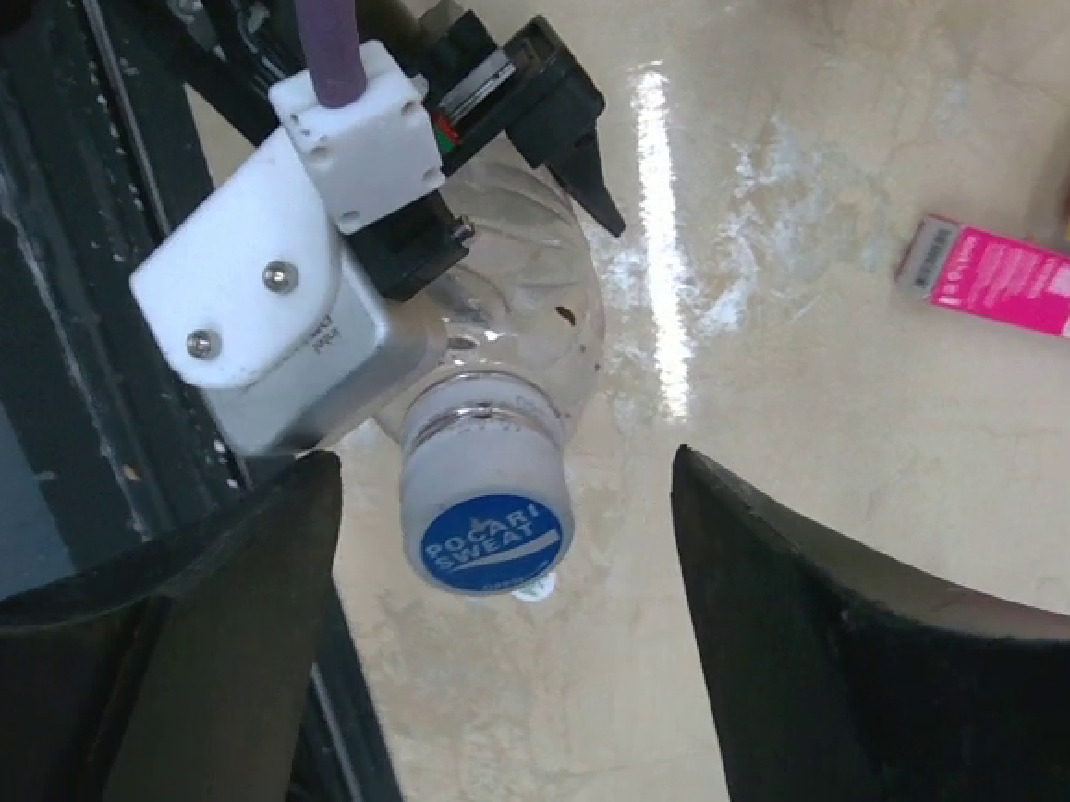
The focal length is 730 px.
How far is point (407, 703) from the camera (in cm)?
46.7
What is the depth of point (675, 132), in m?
0.335
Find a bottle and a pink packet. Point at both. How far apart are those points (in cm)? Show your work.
Bottle: at (483, 427), depth ≈ 12.9 cm
Pink packet: at (971, 270), depth ≈ 31.8 cm
Difference in the image plane ≈ 21.5 cm
Depth difference = 31.8 - 12.9 = 18.9 cm
Total distance = √(difference in the image plane² + depth difference²) = √(21.5² + 18.9²) = 28.6 cm
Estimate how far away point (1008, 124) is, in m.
0.327
